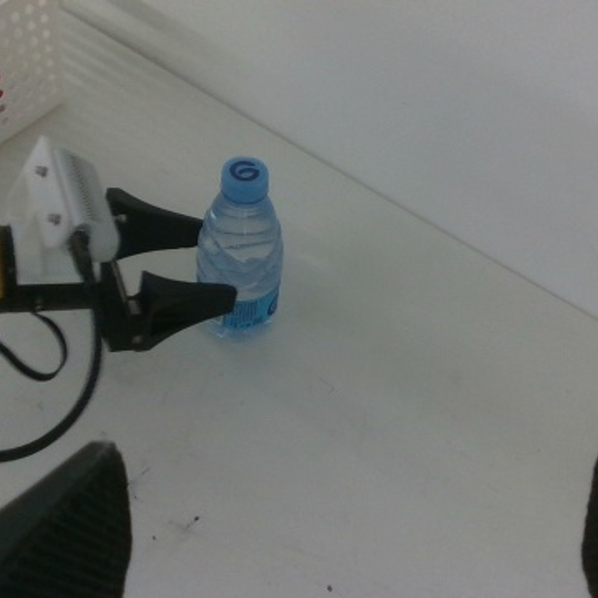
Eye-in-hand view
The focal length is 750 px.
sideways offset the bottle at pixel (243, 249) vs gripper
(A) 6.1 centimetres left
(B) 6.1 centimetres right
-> (A)
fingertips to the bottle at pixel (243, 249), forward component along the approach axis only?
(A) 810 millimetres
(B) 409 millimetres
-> (B)
